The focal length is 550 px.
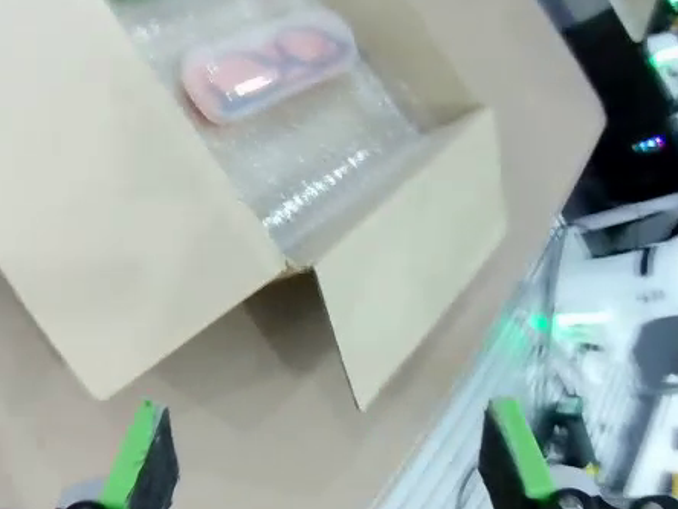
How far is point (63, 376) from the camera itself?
1.010ft

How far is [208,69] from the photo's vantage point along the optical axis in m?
0.391

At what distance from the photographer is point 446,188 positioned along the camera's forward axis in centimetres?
39.5

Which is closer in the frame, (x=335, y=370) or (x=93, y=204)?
(x=93, y=204)

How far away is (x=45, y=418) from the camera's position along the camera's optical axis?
0.970 ft

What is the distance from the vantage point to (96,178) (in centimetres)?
26.9

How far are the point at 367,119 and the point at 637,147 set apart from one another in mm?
2058

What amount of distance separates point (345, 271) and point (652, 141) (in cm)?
214.6

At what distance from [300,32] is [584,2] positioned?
2500 mm

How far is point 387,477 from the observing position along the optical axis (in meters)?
0.436

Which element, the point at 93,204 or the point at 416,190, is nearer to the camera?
the point at 93,204

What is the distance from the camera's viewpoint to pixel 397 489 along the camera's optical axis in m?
0.623

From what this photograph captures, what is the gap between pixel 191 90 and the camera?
14.92 inches

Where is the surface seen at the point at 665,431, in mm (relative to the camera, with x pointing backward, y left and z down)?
(-1011, -709, 376)

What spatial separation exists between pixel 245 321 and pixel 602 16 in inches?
86.61

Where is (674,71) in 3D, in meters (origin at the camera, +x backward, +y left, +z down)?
(-1.592, -1.160, -0.628)

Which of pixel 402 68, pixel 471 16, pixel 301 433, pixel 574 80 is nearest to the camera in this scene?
pixel 301 433

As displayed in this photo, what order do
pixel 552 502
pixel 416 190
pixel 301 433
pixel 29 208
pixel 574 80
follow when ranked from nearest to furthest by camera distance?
pixel 552 502
pixel 29 208
pixel 416 190
pixel 301 433
pixel 574 80

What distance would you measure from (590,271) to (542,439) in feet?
0.961

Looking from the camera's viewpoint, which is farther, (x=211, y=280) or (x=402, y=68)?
(x=402, y=68)

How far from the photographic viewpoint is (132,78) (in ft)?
0.896

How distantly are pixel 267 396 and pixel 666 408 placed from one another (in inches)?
40.14

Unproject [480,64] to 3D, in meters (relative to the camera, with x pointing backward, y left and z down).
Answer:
(-0.633, -0.173, -0.229)
